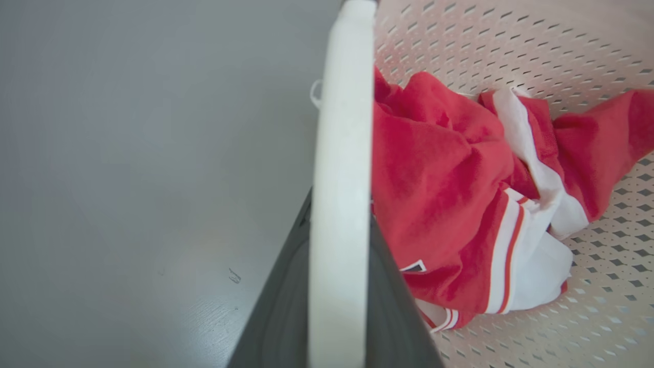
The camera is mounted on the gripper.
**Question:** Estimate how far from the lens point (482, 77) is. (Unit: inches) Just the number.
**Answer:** 7.7

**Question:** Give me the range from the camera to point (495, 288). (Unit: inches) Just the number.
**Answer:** 6.5

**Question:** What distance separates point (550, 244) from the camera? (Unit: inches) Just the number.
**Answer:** 7.6

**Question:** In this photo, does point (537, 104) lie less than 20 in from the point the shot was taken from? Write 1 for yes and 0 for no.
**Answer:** 1

